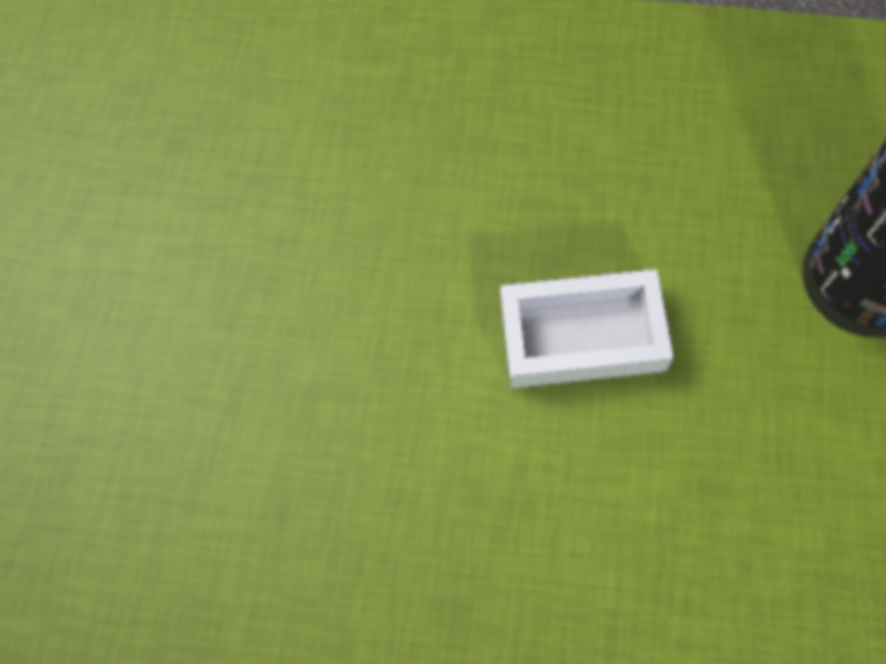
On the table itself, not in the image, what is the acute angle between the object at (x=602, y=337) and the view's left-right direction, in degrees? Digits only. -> 5
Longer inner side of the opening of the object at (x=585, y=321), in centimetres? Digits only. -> 6
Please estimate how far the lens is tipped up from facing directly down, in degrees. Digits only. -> 19
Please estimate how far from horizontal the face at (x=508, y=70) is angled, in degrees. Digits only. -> 0
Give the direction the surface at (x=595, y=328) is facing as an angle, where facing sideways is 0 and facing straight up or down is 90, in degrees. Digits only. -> 90
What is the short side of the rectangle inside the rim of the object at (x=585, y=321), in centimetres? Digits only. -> 3
